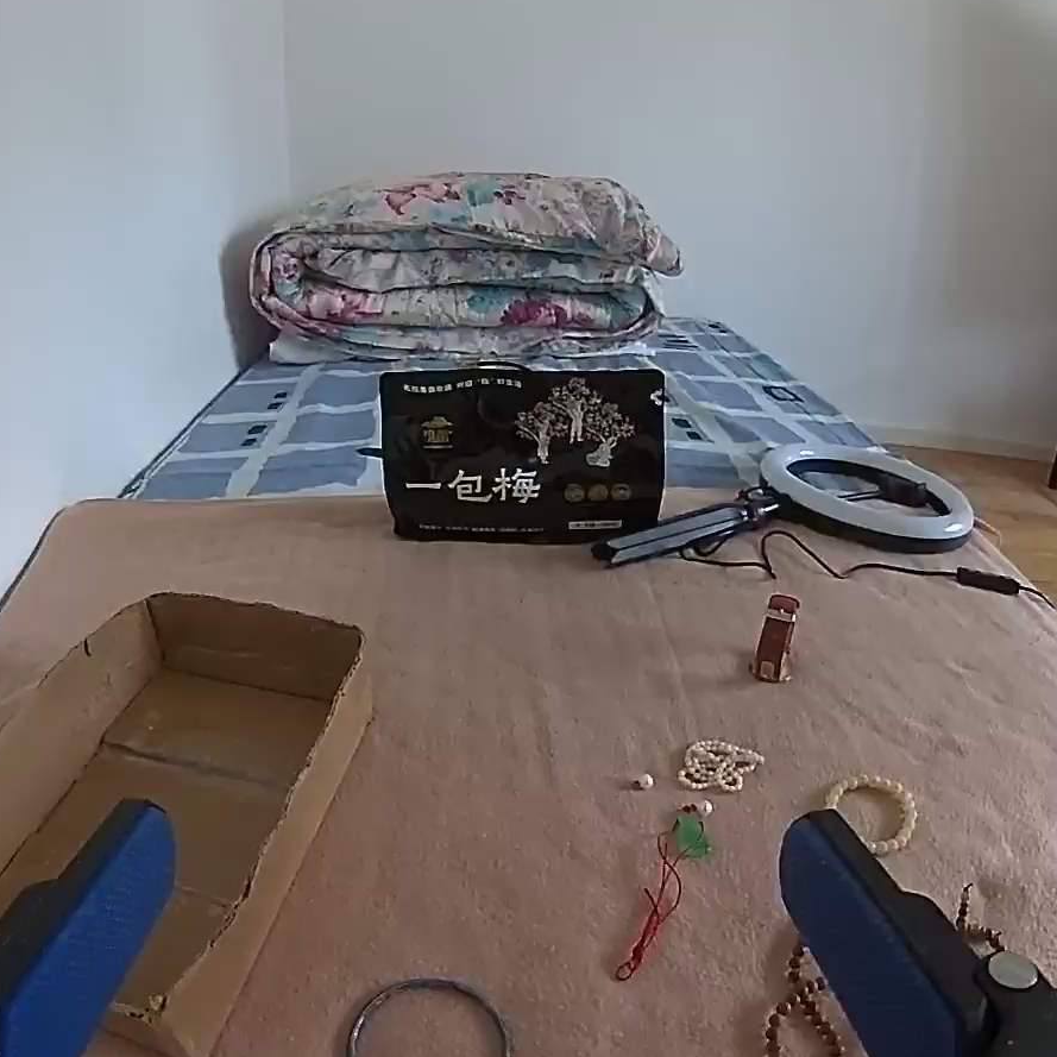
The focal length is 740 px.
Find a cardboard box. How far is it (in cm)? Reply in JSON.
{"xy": [226, 712], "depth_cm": 43.6}
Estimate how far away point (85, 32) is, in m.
0.54
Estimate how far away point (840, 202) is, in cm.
146.9
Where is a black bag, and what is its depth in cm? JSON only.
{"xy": [523, 454], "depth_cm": 59.7}
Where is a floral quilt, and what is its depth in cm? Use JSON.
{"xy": [444, 262], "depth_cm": 114.8}
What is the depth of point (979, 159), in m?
1.35
